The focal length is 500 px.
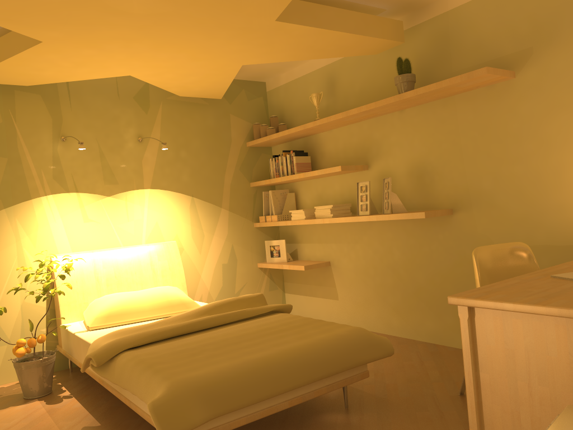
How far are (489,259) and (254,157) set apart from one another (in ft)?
9.38

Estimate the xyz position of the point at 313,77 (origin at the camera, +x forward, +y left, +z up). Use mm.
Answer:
(4481, -245, 1240)

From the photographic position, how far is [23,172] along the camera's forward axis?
374cm

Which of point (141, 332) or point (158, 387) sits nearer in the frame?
point (158, 387)

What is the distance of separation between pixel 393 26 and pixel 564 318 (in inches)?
98.8

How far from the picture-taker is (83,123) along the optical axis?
4.01m

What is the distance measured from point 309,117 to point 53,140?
7.12ft

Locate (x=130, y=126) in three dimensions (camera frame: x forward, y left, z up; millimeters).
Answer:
(4235, 1335, 757)

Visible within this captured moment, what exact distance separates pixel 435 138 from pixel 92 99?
8.95ft

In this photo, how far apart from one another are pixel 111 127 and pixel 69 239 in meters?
0.98

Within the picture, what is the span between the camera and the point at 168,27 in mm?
2789

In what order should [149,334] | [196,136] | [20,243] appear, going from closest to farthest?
[149,334] → [20,243] → [196,136]

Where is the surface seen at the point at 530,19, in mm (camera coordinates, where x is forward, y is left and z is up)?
(2889, -1422, 1135)

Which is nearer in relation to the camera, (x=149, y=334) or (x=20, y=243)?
(x=149, y=334)

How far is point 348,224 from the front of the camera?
14.0 feet

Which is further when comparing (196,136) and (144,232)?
(196,136)

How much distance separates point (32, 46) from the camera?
114 inches

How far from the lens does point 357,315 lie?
4262mm

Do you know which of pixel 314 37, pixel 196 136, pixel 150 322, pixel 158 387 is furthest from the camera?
pixel 196 136

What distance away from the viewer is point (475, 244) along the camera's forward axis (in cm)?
329

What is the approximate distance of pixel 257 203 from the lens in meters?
4.96

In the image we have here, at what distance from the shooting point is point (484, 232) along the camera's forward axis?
3.23m

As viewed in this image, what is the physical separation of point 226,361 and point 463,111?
7.37 ft
